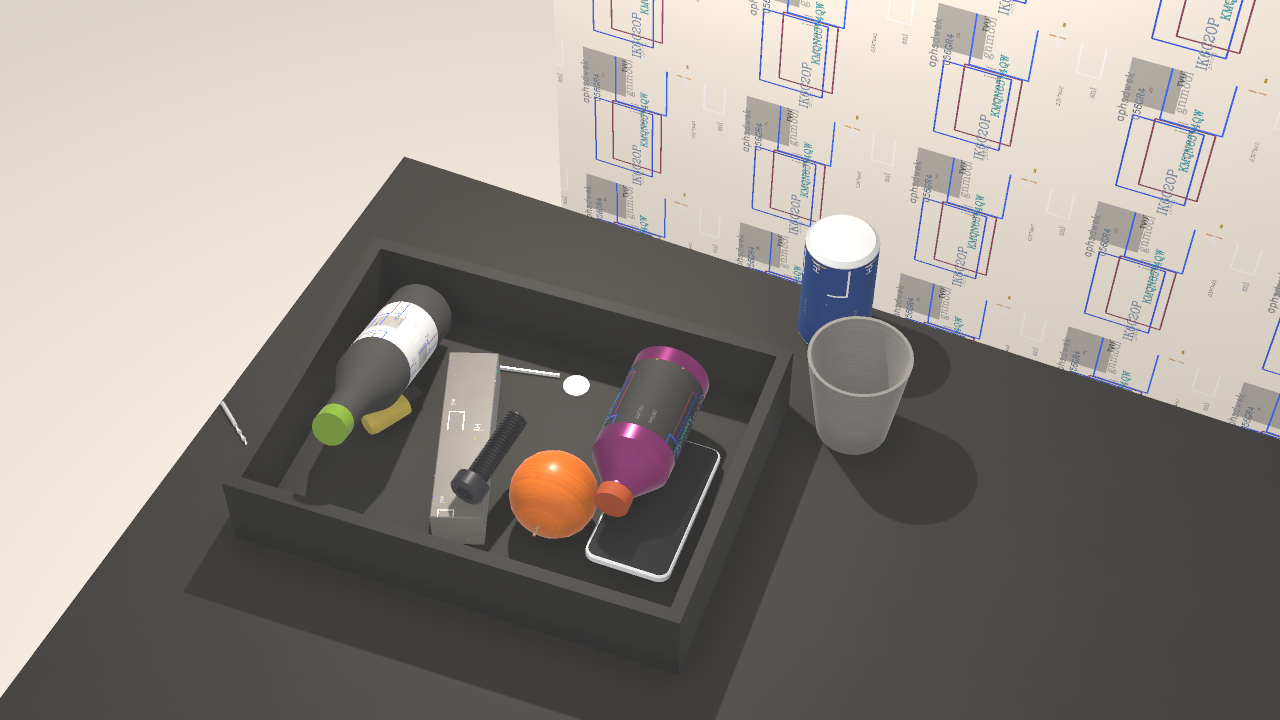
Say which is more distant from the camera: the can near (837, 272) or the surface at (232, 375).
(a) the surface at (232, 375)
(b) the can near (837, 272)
a
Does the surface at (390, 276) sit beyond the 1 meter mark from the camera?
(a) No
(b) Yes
b
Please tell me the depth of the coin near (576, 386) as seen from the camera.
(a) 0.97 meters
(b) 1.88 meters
b
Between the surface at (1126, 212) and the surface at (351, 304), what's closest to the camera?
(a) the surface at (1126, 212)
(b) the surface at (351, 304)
b
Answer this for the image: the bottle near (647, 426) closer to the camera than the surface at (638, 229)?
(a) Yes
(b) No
a
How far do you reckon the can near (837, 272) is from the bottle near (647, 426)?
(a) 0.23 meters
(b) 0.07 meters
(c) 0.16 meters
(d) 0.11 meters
a
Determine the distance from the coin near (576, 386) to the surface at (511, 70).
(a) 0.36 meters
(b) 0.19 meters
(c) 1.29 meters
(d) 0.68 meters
c
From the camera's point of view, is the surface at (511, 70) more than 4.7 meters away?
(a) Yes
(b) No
b
